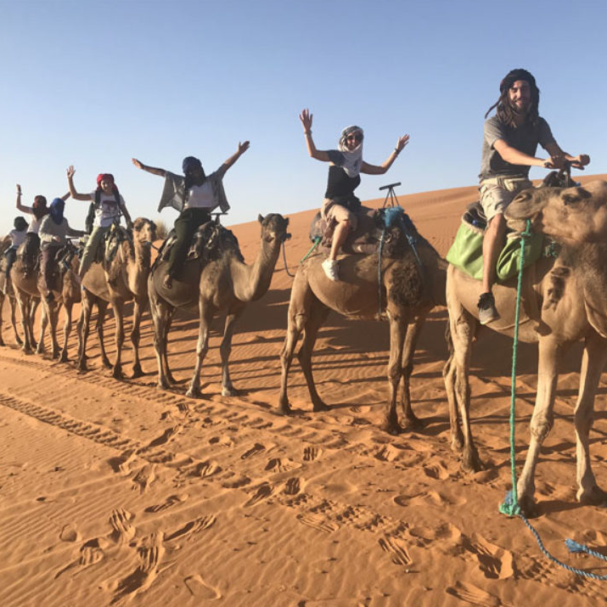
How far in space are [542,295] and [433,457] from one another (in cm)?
230

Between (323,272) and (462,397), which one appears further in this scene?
(323,272)

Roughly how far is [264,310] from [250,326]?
3.31 feet

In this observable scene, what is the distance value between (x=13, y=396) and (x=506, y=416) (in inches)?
329

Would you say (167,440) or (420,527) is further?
(167,440)

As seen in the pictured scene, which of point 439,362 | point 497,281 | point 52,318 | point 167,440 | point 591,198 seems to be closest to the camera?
point 591,198

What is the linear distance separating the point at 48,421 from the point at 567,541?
22.9 feet

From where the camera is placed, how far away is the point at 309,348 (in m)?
8.31

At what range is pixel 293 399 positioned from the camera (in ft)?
27.9

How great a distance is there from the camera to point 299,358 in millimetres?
8325

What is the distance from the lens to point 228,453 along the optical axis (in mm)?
6151

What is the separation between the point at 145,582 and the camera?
12.3ft

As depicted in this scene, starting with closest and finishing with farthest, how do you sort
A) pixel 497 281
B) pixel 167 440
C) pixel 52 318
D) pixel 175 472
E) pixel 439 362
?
1. pixel 497 281
2. pixel 175 472
3. pixel 167 440
4. pixel 439 362
5. pixel 52 318

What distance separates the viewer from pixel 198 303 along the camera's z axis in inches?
377

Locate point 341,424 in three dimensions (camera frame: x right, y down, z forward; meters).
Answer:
(0.51, 1.63, 7.05)

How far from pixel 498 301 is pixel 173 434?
4443 mm

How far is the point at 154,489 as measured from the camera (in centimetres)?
527

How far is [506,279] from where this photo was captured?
4.69 metres

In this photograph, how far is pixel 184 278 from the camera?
30.4 ft

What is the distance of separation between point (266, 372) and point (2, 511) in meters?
5.62

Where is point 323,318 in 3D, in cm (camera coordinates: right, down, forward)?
(32, 25, 851)

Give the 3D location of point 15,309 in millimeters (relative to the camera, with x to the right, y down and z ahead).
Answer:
(-11503, 238, 21028)

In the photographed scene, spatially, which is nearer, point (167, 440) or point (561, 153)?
point (561, 153)
